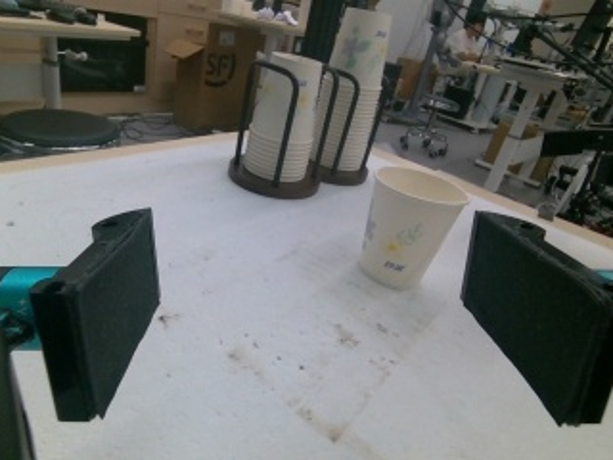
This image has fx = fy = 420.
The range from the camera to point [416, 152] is 11.2 feet.
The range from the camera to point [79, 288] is 0.2 feet.
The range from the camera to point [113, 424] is 0.6 feet.
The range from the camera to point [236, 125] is 9.4 feet.
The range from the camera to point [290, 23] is 7.7 feet.
